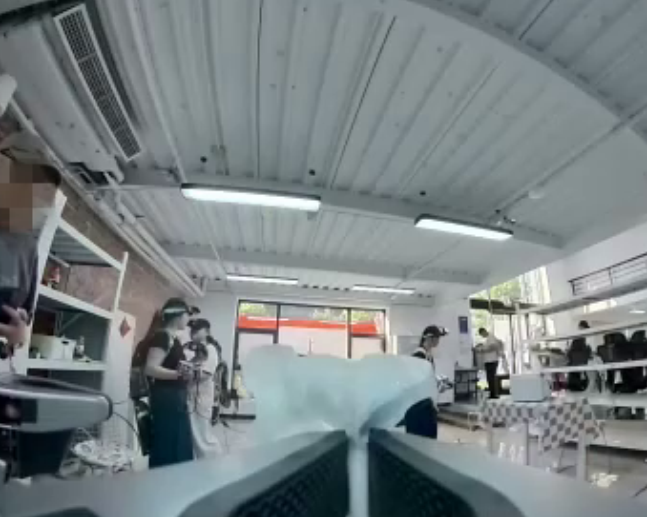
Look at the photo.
Depth difference? point (237, 178) vs. point (138, 147).
1) 120 centimeters 2) 76 centimeters
2
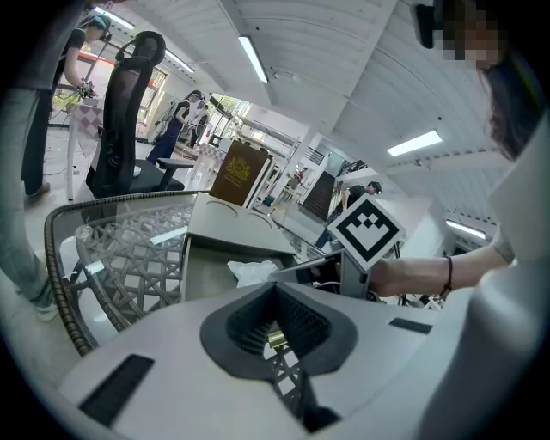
Depth difference? point (268, 164) vs. the box floor at (215, 271).
1) 23 centimeters 2) 16 centimeters 3) 11 centimeters 4) 7 centimeters
1
